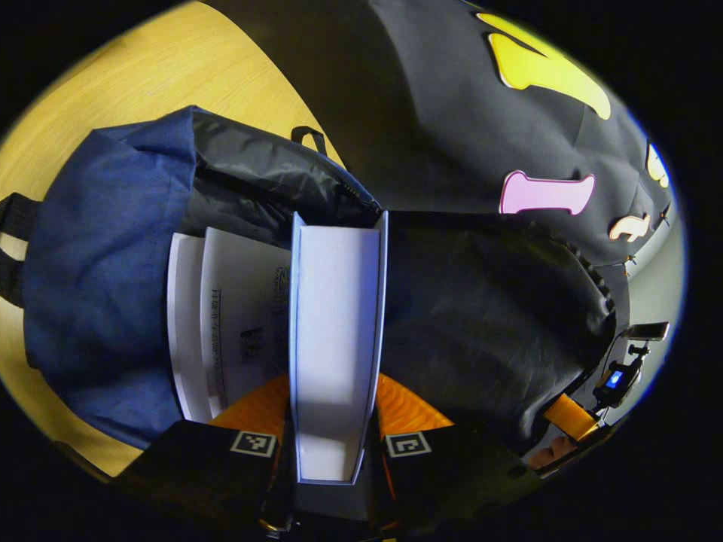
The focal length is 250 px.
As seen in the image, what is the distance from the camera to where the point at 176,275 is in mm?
121

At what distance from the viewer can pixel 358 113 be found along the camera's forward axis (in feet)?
1.067

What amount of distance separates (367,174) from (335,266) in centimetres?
41.2

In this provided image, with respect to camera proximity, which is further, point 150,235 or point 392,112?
point 392,112

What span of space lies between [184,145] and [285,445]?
182 millimetres

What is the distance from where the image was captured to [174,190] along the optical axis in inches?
4.32

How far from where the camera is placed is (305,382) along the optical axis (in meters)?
0.093

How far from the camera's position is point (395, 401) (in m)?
0.100

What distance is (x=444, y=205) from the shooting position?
0.471 m

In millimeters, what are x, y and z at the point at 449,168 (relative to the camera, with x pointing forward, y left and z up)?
(396, -169, 215)

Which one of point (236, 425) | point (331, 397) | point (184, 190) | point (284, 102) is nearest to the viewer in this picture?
point (236, 425)

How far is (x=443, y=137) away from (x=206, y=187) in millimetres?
376

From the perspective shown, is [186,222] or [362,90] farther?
[362,90]

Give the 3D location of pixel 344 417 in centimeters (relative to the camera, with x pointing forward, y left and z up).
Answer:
(9.3, 0.6, -7.7)

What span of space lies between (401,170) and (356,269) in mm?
402

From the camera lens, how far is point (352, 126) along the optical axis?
1.152 feet

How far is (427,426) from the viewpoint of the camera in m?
0.077
